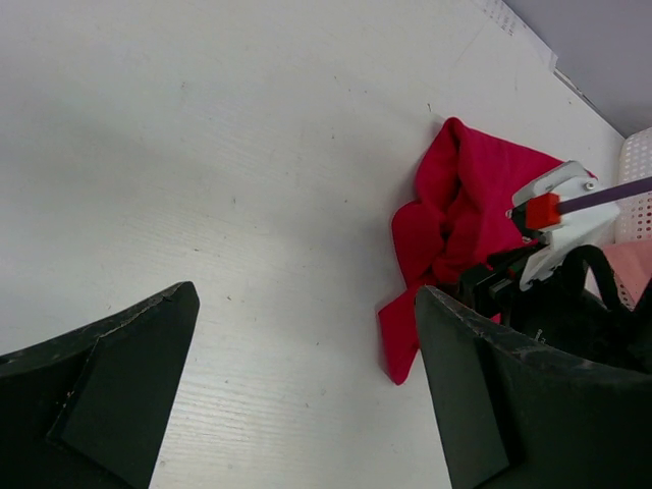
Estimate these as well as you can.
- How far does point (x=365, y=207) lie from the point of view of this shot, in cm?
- 40.1 cm
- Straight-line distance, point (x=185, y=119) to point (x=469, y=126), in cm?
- 33.7 cm
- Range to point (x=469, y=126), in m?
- 0.485 m
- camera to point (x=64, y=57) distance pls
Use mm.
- 278 mm
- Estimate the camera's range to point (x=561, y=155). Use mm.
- 585 mm
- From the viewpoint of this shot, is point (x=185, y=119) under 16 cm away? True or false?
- False
